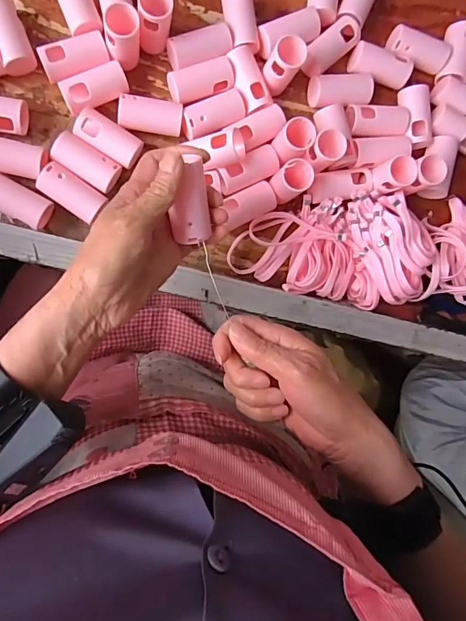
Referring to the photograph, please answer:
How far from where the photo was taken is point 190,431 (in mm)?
352

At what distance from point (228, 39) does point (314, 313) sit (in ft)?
0.95

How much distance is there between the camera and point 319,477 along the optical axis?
1.314ft

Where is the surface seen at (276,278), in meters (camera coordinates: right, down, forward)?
(0.045, -0.034, 0.443)

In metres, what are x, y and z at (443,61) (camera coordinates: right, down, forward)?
(0.227, -0.271, 0.452)

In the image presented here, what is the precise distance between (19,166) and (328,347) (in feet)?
2.93

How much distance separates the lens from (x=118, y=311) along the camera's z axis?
11.16 inches

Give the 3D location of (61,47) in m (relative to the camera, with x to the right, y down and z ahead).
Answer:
(-0.159, -0.243, 0.364)

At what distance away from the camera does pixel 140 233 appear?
263mm

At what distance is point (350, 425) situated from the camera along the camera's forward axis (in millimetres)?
300

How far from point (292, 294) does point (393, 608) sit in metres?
0.29

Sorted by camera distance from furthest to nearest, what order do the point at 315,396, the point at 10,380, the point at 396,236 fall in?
the point at 396,236 → the point at 315,396 → the point at 10,380

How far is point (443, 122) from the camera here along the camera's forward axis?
1.507 ft

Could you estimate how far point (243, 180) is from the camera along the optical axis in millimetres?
412

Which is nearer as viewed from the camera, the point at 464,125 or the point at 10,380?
the point at 10,380

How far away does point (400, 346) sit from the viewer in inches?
18.39

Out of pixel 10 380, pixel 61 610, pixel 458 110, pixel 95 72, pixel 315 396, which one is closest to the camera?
pixel 61 610

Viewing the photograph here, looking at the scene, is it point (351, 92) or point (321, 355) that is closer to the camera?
point (321, 355)

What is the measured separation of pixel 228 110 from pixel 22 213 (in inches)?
8.86

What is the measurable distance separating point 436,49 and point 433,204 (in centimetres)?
16.3

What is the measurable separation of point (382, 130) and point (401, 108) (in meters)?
0.03

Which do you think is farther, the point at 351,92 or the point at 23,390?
the point at 351,92

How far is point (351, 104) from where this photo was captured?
1.437ft
